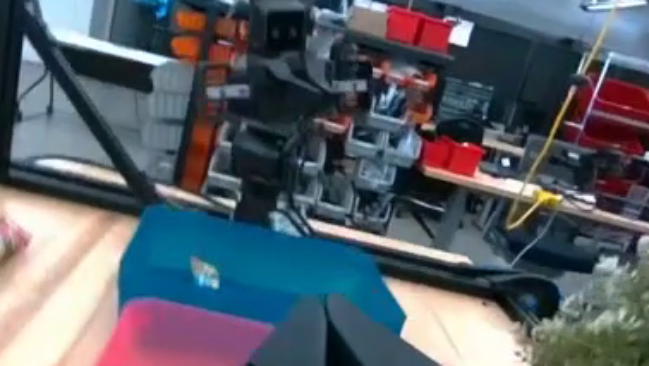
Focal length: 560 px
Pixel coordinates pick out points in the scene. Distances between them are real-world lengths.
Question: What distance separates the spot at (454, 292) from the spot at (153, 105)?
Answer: Estimated: 2.283m.

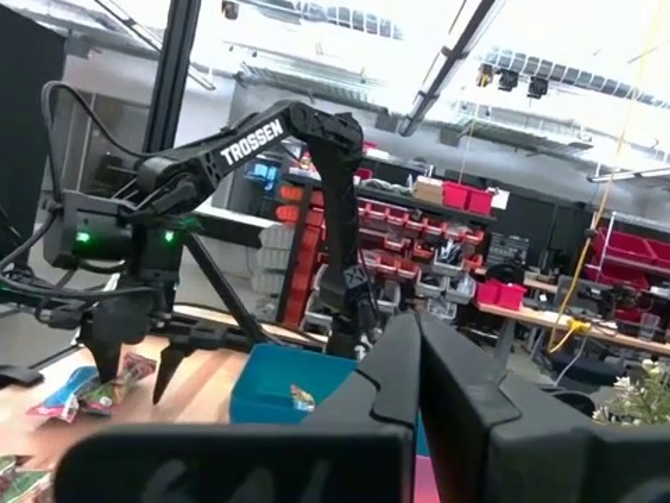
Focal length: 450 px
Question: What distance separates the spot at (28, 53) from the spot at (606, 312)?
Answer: Estimated: 3.742m.

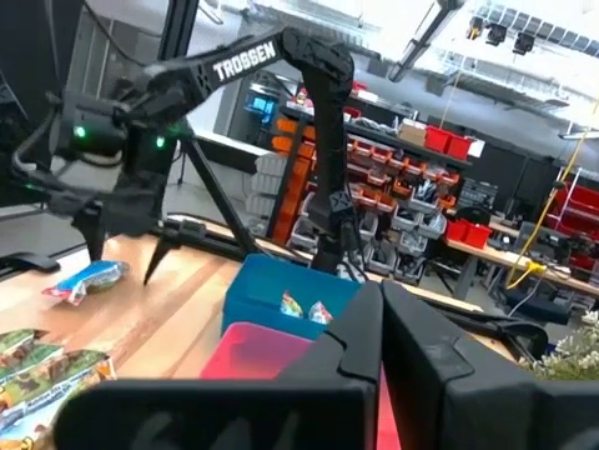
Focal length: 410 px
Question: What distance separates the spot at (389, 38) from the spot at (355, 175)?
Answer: Estimated: 2.728m.

